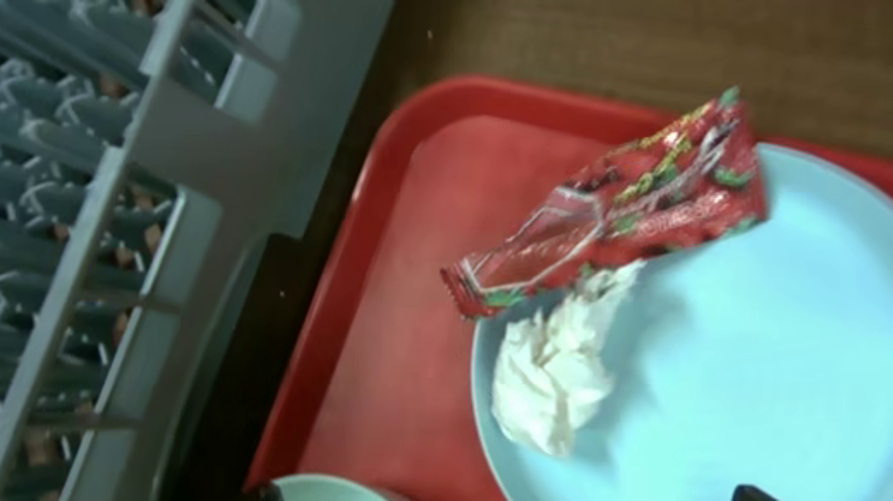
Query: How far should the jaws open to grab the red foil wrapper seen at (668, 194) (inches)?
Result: The red foil wrapper seen at (668, 194): about 1.6 in.
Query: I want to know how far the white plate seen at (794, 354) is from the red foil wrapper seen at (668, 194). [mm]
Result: roughly 82 mm
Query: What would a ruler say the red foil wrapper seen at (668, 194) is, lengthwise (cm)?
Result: I'd put the red foil wrapper seen at (668, 194) at 13.3 cm.
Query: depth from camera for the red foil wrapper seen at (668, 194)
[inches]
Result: Around 8.7 in.
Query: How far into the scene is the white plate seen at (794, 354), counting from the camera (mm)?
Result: It's 223 mm away.
